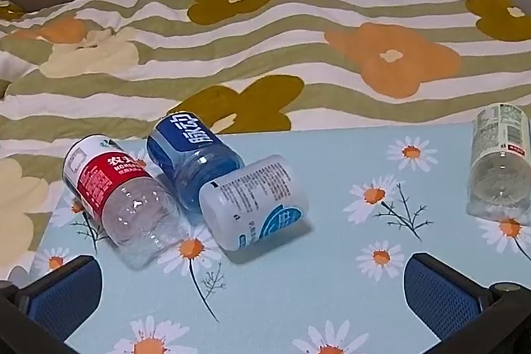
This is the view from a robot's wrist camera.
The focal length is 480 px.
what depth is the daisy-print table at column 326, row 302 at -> 34.0 centimetres
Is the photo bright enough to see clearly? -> Yes, the scene is lit well enough to make out the objects clearly.
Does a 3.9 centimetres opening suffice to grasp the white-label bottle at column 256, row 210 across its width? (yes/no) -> no
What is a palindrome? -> A palindrome is a word or phrase that reads the same forwards and backwards.
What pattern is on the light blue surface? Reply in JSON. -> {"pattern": "daisies"}
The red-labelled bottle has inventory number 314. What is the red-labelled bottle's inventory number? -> The red-labelled bottle's inventory number is 314.
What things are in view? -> Four bottles, a light blue surface, patterned fabric, gripper fingers
